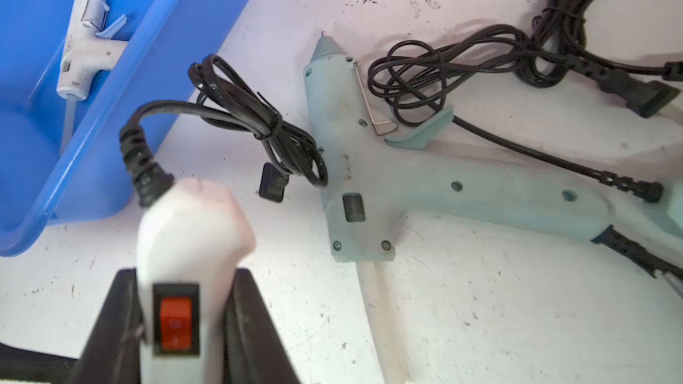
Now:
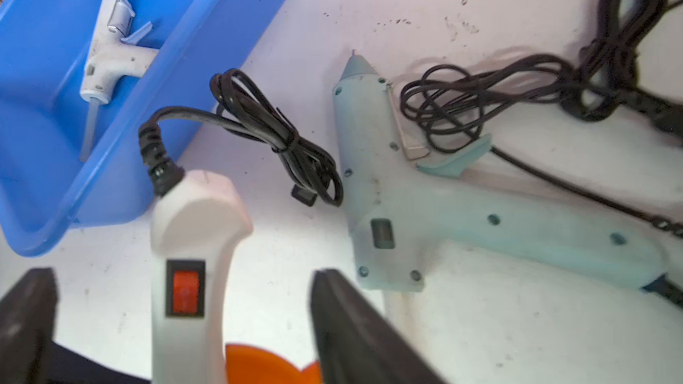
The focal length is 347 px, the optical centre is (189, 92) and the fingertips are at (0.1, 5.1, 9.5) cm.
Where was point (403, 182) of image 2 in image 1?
[373, 156]
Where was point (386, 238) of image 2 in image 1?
[358, 212]
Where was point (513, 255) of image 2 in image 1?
[476, 219]
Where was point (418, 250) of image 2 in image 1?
[388, 220]
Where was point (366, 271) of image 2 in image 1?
[340, 245]
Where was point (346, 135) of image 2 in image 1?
[316, 115]
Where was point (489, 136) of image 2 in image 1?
[451, 106]
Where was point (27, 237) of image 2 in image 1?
[4, 237]
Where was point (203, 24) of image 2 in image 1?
[172, 12]
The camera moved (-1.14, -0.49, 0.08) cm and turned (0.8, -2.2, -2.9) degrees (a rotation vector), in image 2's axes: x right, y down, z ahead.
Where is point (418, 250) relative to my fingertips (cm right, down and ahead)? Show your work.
Same point in image 1: (388, 220)
Lens distortion: small
With the camera's turn undone = (388, 220) rotated by (-0.8, 2.2, 2.9) degrees = (400, 239)
Parallax in x = 400 - 418 = -18 px
Pixels from centre = 400 - 189 = 211 px
Depth = (focal length · move right - pixels from centre · move ahead) / parallax = (347 · (-1.14) - 211 · 0.08) / (-18) = (-395.58 - 16.88) / (-18) = -412.46 / (-18) = 22.9 cm
Right of the camera ≈ 15.2 cm
Down from the camera ≈ 9.7 cm
Offset = (right, down, depth) - fingertips = (15.2, 9.7, 22.9) - (0.1, 5.1, 9.5) = (15.1, 4.6, 13.4) cm
Would the fingertips close on that exact spot? no
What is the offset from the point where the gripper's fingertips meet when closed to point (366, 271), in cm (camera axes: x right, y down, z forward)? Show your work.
Same point in image 1: (340, 245)
Lens distortion: small
With the camera's turn undone = (340, 245) rotated by (-0.8, 2.2, 2.9) degrees = (349, 262)
Parallax in x = 349 - 366 = -17 px
Pixels from centre = 349 - 189 = 160 px
Depth = (focal length · move right - pixels from centre · move ahead) / parallax = (347 · (-1.14) - 160 · 0.08) / (-17) = (-395.58 - 12.8) / (-17) = -408.38 / (-17) = 24.0 cm
Right of the camera ≈ 12.3 cm
Down from the camera ≈ 11.6 cm
Offset = (right, down, depth) - fingertips = (12.3, 11.6, 24.0) - (0.1, 5.1, 9.5) = (12.2, 6.5, 14.5) cm
Would the fingertips close on that exact spot? no
